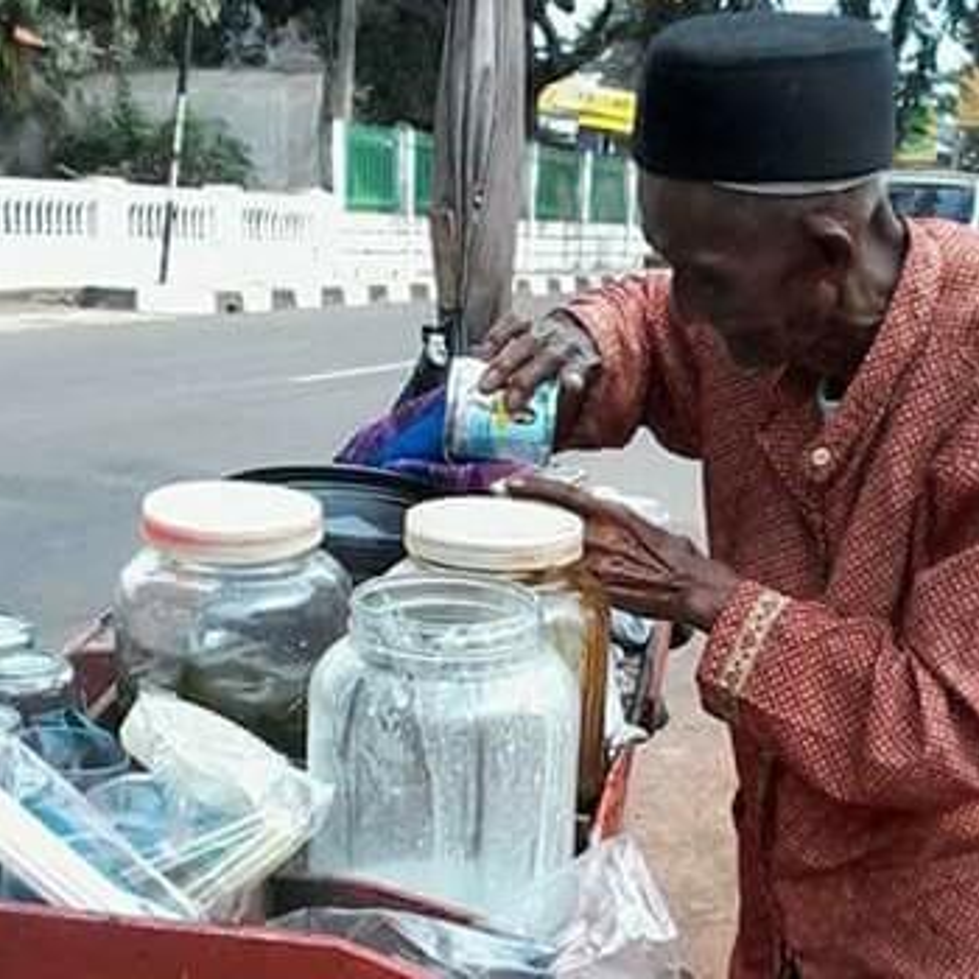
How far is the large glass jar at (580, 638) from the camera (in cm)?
120.8
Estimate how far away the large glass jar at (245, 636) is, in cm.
120.7
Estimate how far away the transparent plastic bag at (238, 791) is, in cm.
102.0
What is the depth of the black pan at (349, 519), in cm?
147.4
